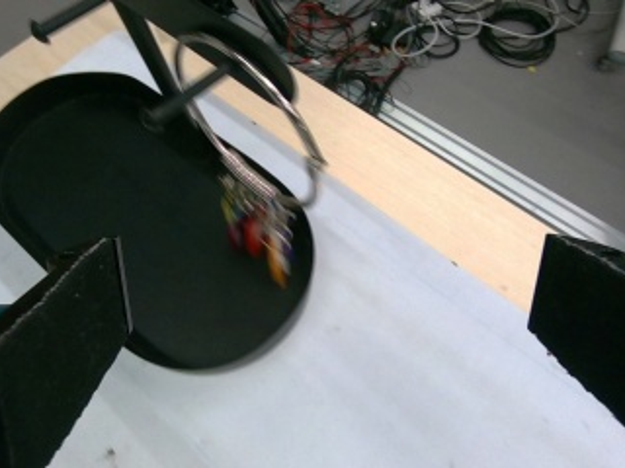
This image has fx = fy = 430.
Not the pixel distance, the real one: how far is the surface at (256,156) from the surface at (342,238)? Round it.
Roughly 10 centimetres
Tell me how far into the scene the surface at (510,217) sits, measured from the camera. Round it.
Roughly 35 centimetres
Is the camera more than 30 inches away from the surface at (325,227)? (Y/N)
N
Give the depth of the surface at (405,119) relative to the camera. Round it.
Roughly 115 centimetres
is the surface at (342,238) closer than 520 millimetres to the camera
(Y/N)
Y
